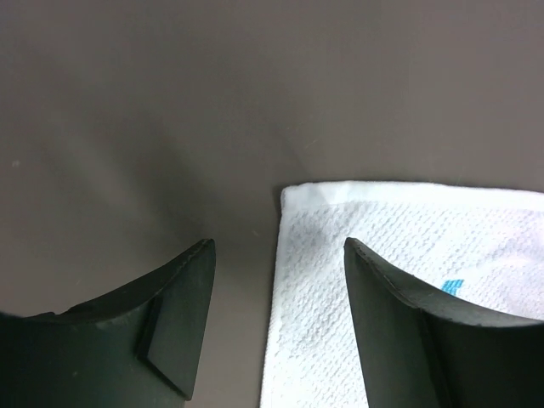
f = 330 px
(1) What forward advance puts the fingertips level with the towel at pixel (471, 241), in millimetres?
Solution: about 28 millimetres
(2) left or right for the towel
Solution: right
